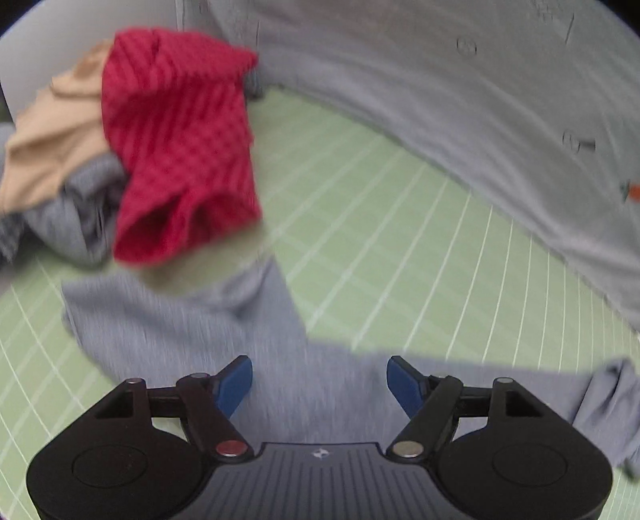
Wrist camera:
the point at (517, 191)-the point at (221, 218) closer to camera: The point at (221, 218)
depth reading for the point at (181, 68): 21.6 cm
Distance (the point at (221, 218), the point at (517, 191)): 40.5 cm
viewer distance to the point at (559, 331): 29.1 cm
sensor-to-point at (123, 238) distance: 20.7 cm
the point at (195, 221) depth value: 24.5 cm
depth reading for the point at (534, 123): 28.5 cm
